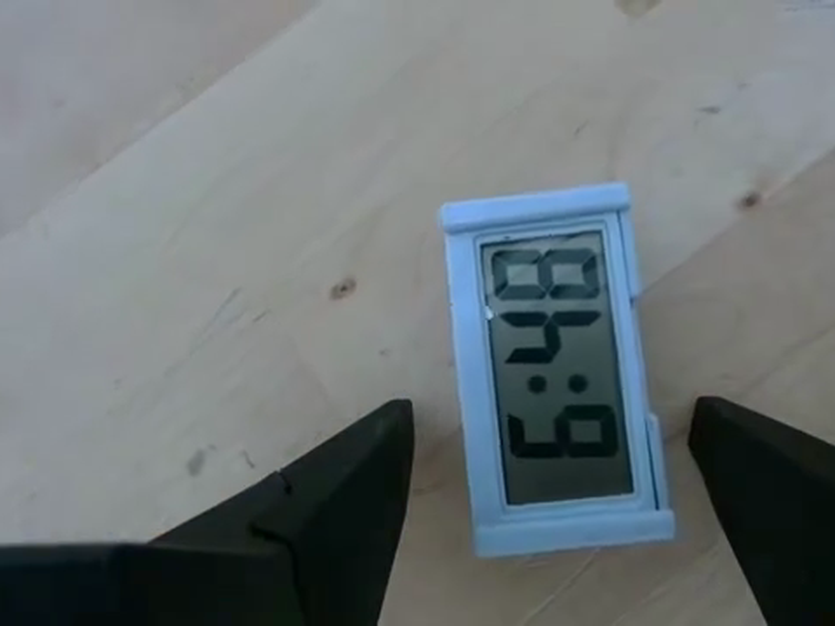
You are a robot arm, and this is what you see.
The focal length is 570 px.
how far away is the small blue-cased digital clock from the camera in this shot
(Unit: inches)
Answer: 3.8 inches
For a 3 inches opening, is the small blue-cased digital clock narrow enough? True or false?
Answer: true
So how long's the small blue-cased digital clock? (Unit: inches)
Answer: 2.3 inches
